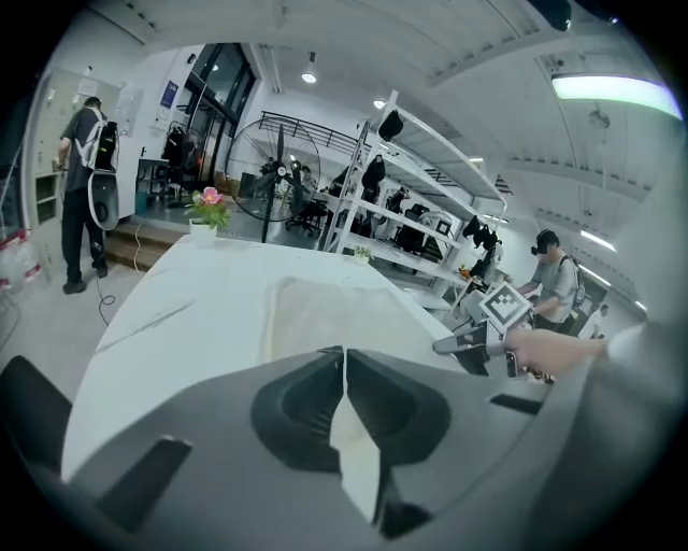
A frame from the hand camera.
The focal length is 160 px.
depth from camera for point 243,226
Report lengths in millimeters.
That's 2085 mm.
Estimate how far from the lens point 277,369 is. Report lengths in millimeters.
It's 73 mm away.
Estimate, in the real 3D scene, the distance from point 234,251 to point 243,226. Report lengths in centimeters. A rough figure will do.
The distance is about 210 cm.
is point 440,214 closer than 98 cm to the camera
Nope.
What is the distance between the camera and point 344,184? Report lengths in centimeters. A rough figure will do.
Roughly 165 cm from the viewpoint.
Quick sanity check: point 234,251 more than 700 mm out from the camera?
Nope.
